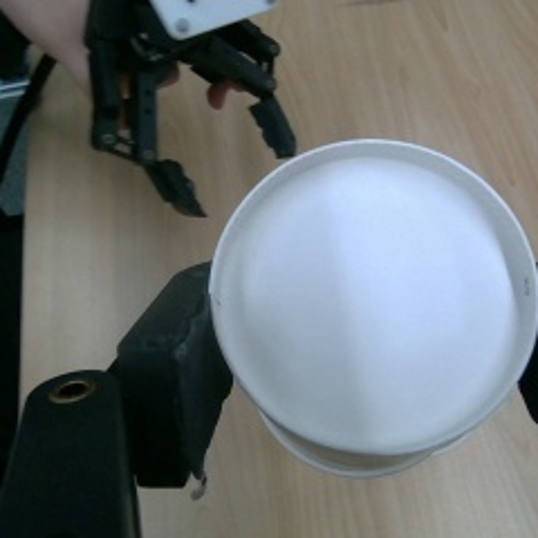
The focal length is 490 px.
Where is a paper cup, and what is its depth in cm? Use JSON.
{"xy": [377, 288], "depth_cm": 8.5}
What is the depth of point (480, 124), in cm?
42.9
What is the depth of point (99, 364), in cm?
36.4
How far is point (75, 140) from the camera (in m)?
0.437
